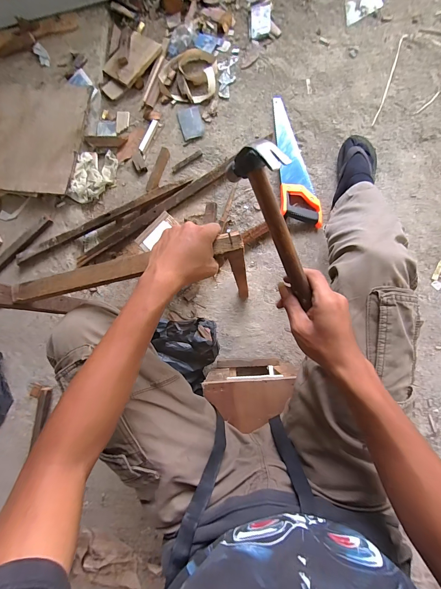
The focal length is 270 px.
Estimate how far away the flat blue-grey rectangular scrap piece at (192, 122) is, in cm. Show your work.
Edges: (185, 108), (195, 139)
Real span ≈ 10.8 cm
Apparent span = √((195 − 185)² + (139 − 108)²) = 33 px
Depth = focal length × real span / apparent span = 270 × 10.8 / 33 = 88.4 cm
